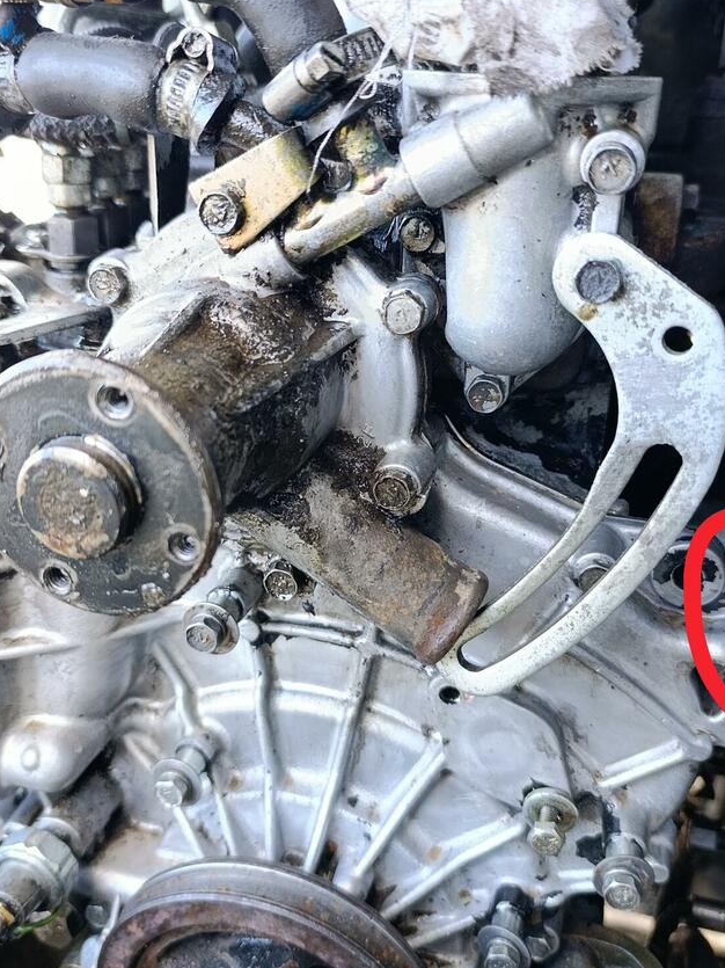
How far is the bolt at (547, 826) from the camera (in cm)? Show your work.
Opposite edges: (548, 787), (548, 857)
Real size ≈ 2.8 cm
Size in pixels = 857 - 787 = 70 px
Focal length ≈ 900 px
Distance from the camera = focal length × real size / size in pixels = 900 × 2.8 / 70 = 36.0 cm
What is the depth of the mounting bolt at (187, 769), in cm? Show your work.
Opposite edges: (195, 739), (169, 807)
Real size ≈ 3.1 cm
Size in pixels = √((195 - 169)² + (807 - 739)²) = 73 px
Distance from the camera = focal length × real size / size in pixels = 900 × 3.1 / 73 = 38.2 cm
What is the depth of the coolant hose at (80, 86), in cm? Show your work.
Opposite edges: (15, 66), (157, 86)
Real size ≈ 4.5 cm
Size in pixels = √((157 - 15)² + (86 - 66)²) = 143 px
Distance from the camera = focal length × real size / size in pixels = 900 × 4.5 / 143 = 28.3 cm
